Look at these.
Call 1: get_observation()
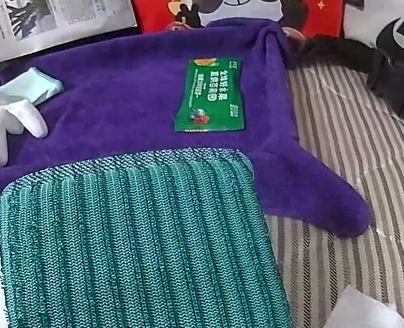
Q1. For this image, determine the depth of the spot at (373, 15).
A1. 28.9 centimeters

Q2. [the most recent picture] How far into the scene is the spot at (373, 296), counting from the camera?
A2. 16.9 centimeters

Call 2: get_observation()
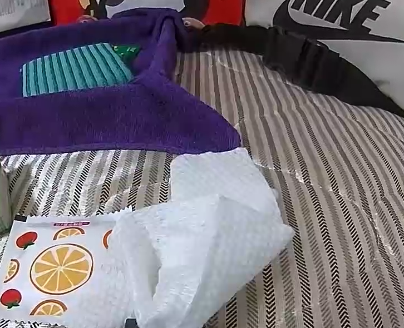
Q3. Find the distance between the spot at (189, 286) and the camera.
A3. 10.6 centimeters

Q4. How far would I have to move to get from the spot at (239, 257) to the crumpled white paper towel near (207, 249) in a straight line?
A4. 1.2 centimeters

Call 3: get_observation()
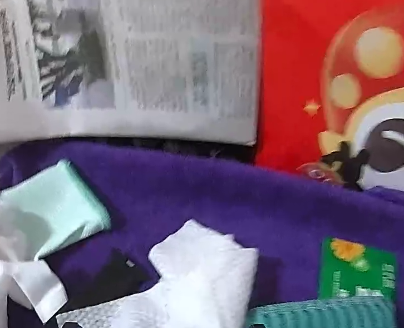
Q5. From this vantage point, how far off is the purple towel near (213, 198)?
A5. 22.9 centimeters

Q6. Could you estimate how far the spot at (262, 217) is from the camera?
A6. 22.2 centimeters

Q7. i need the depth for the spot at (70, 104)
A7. 23.5 centimeters

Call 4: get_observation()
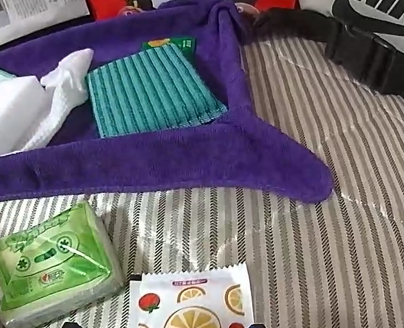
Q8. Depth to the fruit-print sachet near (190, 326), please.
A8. 15.5 centimeters

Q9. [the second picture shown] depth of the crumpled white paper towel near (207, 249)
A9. 11.5 centimeters

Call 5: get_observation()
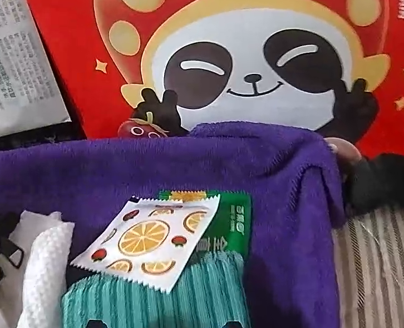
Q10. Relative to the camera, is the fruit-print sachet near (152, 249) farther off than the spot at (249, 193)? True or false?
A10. false

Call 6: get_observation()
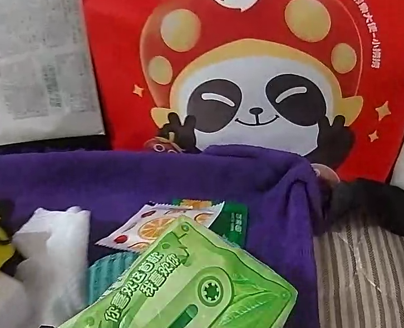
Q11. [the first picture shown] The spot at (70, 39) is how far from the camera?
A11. 37.8 centimeters

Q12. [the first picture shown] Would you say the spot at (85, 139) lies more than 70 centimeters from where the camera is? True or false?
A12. false

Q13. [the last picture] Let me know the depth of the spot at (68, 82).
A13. 24.0 centimeters

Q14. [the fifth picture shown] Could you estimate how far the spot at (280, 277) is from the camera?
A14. 16.2 centimeters

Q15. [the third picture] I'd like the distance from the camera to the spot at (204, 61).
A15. 20.0 centimeters

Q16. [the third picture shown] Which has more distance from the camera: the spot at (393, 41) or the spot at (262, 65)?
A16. the spot at (262, 65)

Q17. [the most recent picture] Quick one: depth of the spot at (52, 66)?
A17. 23.4 centimeters

